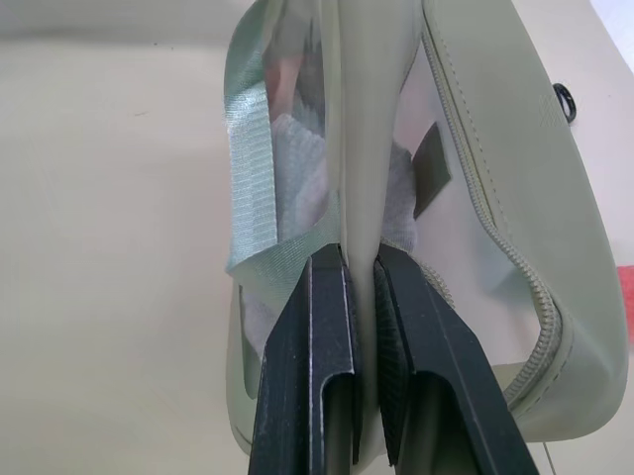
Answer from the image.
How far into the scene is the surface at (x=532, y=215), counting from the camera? 10.3 centimetres
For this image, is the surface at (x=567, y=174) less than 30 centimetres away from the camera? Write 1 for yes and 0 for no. 1
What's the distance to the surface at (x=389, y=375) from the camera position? 6.5 centimetres
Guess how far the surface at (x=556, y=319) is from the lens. 8.2 centimetres
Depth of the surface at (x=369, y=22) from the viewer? 9.6 centimetres
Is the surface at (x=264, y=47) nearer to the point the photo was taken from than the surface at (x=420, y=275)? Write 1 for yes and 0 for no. 0
